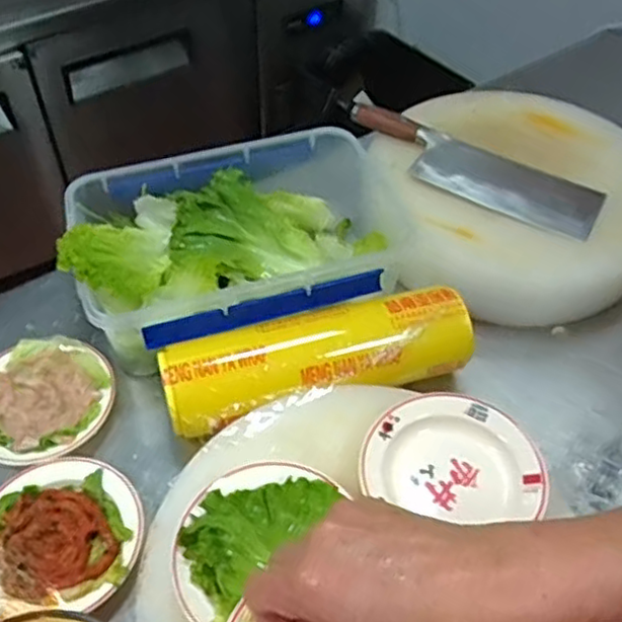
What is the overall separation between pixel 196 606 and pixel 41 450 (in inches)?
9.87

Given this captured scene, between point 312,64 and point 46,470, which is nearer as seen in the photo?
point 46,470

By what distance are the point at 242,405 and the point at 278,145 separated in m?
0.40

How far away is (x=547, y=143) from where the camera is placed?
100.6 centimetres

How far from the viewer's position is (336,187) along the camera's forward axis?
0.94 m

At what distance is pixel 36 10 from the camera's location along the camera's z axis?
1.59 m

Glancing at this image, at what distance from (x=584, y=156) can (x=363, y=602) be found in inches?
32.43

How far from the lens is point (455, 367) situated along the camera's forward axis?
75.7 cm

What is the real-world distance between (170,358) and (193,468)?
0.12m

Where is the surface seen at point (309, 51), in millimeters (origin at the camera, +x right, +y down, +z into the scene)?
(-5, -728, 1912)

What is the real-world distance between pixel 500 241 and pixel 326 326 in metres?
0.28

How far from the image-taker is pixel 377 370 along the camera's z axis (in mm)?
704

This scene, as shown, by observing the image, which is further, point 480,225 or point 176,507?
point 480,225

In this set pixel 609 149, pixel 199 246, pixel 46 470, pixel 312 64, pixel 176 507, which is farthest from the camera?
pixel 312 64

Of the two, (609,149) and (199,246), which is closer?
(199,246)

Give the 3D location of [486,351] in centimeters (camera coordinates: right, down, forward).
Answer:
(20.9, 4.8, 82.0)

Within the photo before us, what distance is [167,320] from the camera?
2.285 feet

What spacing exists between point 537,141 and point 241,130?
1.26m

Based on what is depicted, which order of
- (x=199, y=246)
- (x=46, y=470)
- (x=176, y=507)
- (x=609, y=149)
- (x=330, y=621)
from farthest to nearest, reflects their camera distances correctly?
(x=609, y=149)
(x=199, y=246)
(x=46, y=470)
(x=176, y=507)
(x=330, y=621)

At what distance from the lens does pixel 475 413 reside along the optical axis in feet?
2.07

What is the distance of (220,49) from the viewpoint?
1846mm

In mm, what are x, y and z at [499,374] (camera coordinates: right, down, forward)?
(219, 74, 798)

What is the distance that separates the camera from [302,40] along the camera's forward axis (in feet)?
6.17
